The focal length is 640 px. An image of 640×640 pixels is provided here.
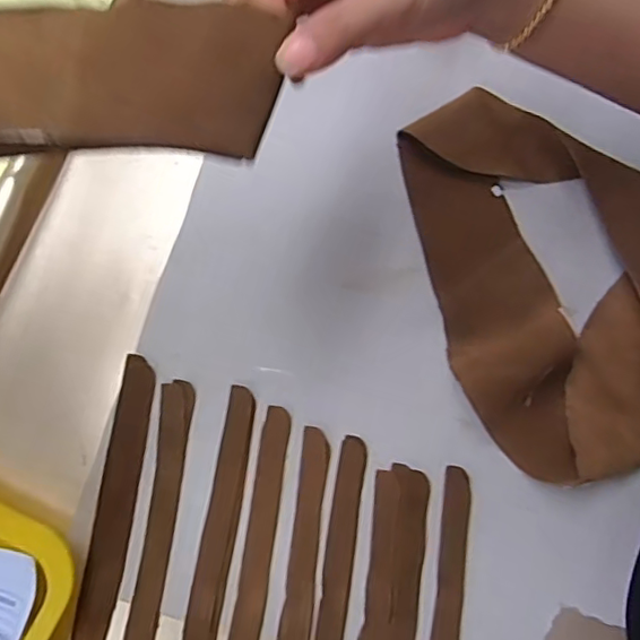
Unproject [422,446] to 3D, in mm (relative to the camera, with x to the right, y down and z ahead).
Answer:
(72, 88, 448)

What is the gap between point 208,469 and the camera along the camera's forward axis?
1.484 ft

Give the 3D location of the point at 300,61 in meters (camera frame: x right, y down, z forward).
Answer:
(-0.008, -0.111, 0.271)

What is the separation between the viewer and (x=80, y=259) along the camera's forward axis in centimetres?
49.3

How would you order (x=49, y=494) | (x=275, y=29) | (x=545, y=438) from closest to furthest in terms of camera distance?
(x=275, y=29), (x=545, y=438), (x=49, y=494)

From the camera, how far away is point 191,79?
0.262 meters

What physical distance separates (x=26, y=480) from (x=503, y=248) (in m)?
0.379

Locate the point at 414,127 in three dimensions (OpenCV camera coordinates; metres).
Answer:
(0.071, -0.144, 0.470)

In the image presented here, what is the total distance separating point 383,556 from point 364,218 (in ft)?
0.794

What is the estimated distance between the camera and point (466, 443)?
0.446 m

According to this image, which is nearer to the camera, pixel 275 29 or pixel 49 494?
pixel 275 29

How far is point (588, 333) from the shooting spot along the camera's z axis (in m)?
0.448

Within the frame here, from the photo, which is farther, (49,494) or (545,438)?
(49,494)

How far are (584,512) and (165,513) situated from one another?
0.283 meters

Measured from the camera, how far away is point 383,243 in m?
0.476

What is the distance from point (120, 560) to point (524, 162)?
40.8 cm

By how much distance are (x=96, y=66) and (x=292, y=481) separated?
0.297 m

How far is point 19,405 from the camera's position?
0.471 metres

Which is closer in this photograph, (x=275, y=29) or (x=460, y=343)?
(x=275, y=29)

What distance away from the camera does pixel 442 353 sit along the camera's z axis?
46.2cm

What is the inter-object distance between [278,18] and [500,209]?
0.853 feet

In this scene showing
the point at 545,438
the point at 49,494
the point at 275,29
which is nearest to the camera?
the point at 275,29

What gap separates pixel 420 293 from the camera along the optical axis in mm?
467
